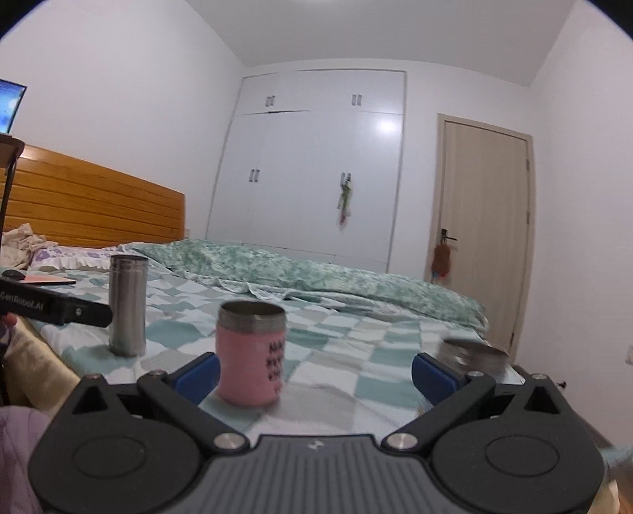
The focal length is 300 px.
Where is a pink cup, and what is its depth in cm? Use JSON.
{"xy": [251, 352], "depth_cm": 29.9}
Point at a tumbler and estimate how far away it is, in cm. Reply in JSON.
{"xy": [127, 305], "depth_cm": 35.4}
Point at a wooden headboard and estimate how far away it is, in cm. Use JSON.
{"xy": [91, 198], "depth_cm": 129.0}
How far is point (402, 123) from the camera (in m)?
2.238
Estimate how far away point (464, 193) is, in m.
2.142
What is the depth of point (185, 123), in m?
2.040
